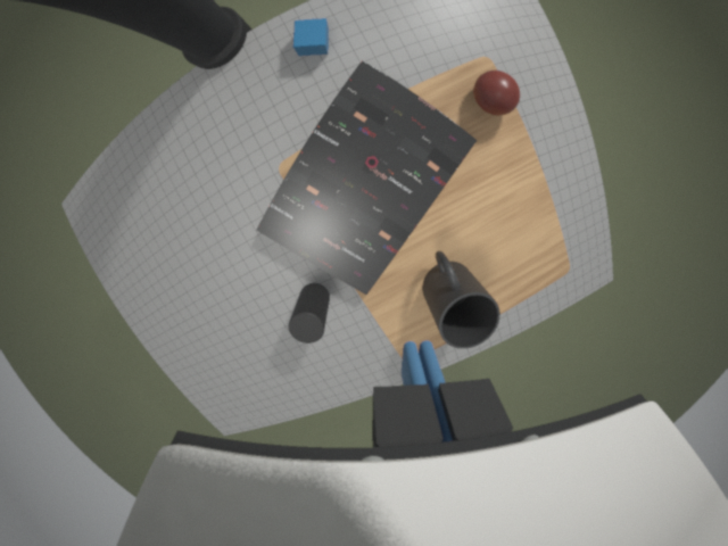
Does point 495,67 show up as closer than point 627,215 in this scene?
Yes

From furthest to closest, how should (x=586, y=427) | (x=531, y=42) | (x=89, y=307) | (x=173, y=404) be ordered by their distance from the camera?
1. (x=173, y=404)
2. (x=89, y=307)
3. (x=531, y=42)
4. (x=586, y=427)

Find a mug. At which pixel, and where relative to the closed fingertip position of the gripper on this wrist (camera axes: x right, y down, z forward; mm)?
(464,314), offset (123, 29, 305)

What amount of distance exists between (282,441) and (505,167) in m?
2.048

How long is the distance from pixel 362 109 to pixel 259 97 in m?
0.134

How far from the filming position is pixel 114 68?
88.7 cm

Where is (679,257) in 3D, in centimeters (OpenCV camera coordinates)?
(227.9, -11.1, 133.5)

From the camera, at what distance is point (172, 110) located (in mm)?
318

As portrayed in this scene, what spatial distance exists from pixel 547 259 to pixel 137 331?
72.3cm

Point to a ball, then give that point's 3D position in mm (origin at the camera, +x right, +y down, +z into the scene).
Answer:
(496, 92), at (148, -202, 276)

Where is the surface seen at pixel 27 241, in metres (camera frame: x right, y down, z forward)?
(-2.383, -0.222, 1.181)

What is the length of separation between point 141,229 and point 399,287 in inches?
16.03

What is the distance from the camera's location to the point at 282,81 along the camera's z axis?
316 millimetres

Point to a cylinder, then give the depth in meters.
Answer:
(309, 314), 0.341 meters

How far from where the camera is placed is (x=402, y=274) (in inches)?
16.38

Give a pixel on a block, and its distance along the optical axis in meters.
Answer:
(311, 36), 0.266 meters

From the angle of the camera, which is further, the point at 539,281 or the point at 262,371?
the point at 262,371

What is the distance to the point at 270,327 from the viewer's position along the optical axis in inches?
17.56

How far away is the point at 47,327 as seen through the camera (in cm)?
144.4

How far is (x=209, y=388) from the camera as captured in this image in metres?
0.498

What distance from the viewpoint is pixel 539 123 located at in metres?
0.337

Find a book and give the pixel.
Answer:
(355,197)
